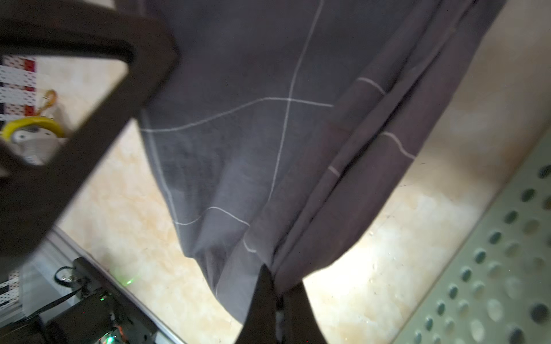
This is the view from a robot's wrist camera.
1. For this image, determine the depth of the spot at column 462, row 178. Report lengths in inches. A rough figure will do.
Somewhere near 6in.
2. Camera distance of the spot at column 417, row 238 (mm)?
Looks like 155mm.
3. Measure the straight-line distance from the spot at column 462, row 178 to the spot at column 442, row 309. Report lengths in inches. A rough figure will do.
Around 4in.
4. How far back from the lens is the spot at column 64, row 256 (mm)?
Its depth is about 361mm.
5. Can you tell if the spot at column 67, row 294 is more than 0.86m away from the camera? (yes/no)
no
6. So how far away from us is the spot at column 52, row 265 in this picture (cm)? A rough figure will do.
Close to 38cm.
